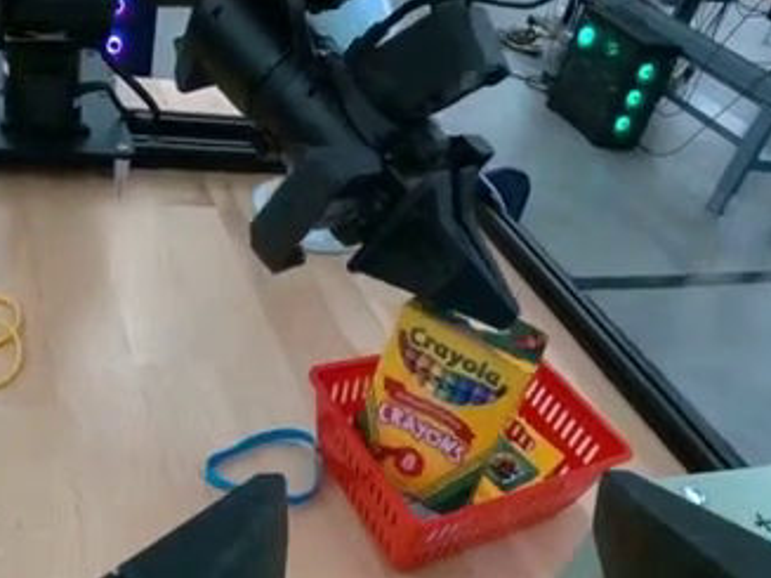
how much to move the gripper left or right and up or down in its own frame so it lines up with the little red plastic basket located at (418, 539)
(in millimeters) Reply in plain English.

The sideways and vertical offset from the gripper's axis to the little red plastic basket located at (418, 539) is 7mm right and 149mm down.

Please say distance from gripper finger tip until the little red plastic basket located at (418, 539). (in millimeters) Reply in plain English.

Straight-line range from the fingertips to the little red plastic basket located at (418, 539): 271mm.

